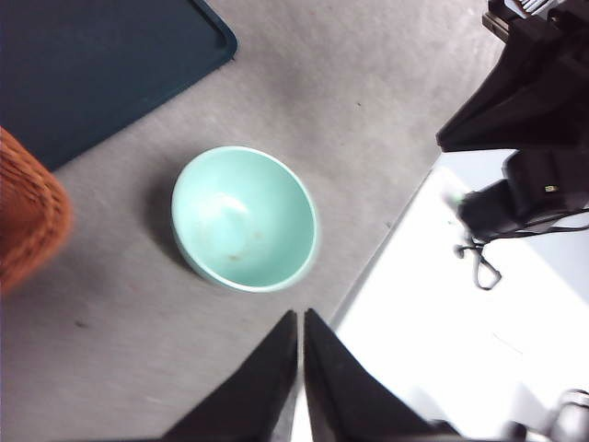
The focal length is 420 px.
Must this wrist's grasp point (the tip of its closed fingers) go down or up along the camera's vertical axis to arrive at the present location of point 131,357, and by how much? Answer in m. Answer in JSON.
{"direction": "down", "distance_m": 0.068}

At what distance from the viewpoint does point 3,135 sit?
0.255m

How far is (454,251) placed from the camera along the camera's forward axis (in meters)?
0.510

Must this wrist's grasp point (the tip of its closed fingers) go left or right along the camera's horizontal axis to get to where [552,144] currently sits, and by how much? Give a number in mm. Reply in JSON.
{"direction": "right", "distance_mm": 150}

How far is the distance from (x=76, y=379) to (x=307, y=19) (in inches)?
18.43

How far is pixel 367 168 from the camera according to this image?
0.492 meters

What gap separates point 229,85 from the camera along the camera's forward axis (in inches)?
17.14

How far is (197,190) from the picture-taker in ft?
1.137

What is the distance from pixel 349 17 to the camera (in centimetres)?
57.9

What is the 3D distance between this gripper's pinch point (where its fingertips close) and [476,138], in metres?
0.201

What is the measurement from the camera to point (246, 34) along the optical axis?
0.471 m

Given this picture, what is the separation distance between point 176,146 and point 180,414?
223 millimetres

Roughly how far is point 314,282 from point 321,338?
0.302m

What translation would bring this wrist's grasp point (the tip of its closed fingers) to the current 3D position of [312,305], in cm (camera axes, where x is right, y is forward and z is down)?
(0.9, 26.9, 4.9)

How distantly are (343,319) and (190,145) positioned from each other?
0.220 m

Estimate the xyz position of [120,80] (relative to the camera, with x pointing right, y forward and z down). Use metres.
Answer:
(-0.160, 0.371, -0.125)

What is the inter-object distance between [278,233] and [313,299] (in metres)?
0.073

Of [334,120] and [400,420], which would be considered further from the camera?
[334,120]

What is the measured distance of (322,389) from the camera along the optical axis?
8.5cm

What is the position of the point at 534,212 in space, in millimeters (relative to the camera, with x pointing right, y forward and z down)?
(246, 444, -10)

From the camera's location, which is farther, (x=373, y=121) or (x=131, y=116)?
(x=373, y=121)

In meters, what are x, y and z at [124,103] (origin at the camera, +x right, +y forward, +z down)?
(-0.154, 0.366, -0.103)

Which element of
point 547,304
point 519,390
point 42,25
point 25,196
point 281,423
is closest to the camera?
point 281,423

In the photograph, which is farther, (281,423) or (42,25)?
(42,25)

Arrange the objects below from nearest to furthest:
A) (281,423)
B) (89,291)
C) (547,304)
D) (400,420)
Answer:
(400,420), (281,423), (89,291), (547,304)

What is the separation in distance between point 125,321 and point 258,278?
0.340 feet

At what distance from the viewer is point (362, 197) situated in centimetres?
47.1
